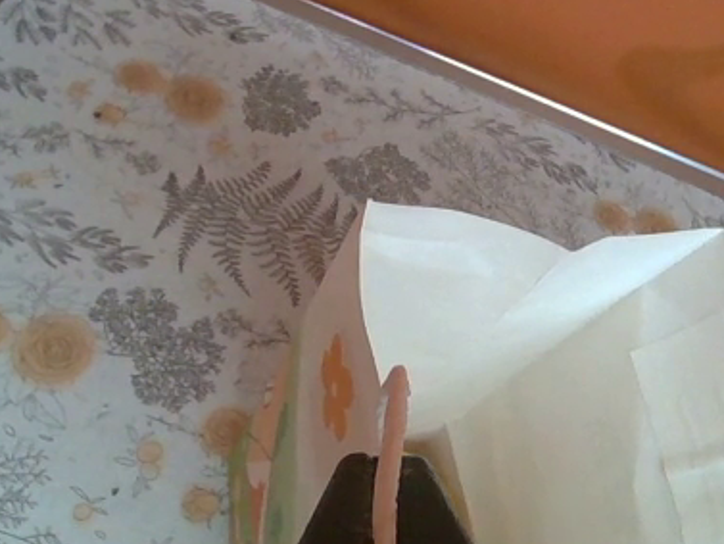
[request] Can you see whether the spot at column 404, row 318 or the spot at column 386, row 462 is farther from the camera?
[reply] spot at column 404, row 318
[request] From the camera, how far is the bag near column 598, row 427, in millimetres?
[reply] 251
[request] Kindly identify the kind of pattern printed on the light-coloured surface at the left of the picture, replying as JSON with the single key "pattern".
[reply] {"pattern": "floral and leafy botanical print"}
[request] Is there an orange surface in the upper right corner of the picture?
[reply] Yes, there is.
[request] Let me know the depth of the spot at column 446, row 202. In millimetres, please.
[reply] 528
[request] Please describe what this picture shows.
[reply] The picture shows an open paper bag with a pale interior and a pink handle, standing on a surface with a botanical print, with a dark gripper at the lower edge and an orange object at the upper right.
